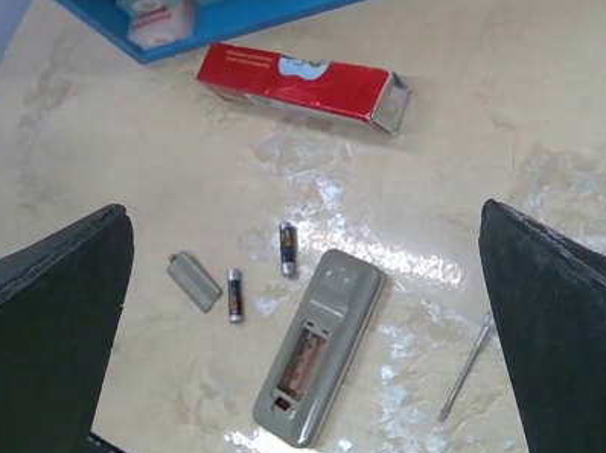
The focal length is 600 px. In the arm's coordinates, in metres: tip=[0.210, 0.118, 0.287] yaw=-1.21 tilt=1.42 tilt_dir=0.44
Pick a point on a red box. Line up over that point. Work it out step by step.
Red box: at (366, 95)
Where the gripper would land: (524, 370)
Offset right in the image ~ -0.071 m
Offset up in the image ~ 0.191 m
Image right, in the arm's axes = (cos(yaw), sin(yaw)) = (cos(-1.21), sin(-1.21)) = (0.353, -0.936)
Image up, in the arm's axes = (-sin(yaw), cos(yaw)) = (0.936, 0.353)
Move = offset right * image right + offset up * image up = -0.071 * (0.353, -0.936) + 0.191 * (0.936, 0.353) = (0.154, 0.134) m
Target = tip + move = (0.210, 0.118) + (0.154, 0.134) = (0.364, 0.252) m
Length of the move = sqrt(0.154**2 + 0.134**2) = 0.204 m
Lined up already (within 0.02 m)? 0.204 >= 0.02, so no
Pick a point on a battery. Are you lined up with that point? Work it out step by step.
Battery: at (233, 277)
Where the gripper would land: (524, 370)
Offset right in the image ~ -0.212 m
Offset up in the image ~ 0.086 m
Image right, in the arm's axes = (cos(yaw), sin(yaw)) = (cos(-1.21), sin(-1.21)) = (0.353, -0.936)
Image up, in the arm's axes = (-sin(yaw), cos(yaw)) = (0.936, 0.353)
Move = offset right * image right + offset up * image up = -0.212 * (0.353, -0.936) + 0.086 * (0.936, 0.353) = (0.006, 0.229) m
Target = tip + move = (0.210, 0.118) + (0.006, 0.229) = (0.216, 0.347) m
Length of the move = sqrt(0.006**2 + 0.229**2) = 0.229 m
Lined up (within 0.02 m)? 0.229 >= 0.02, so no
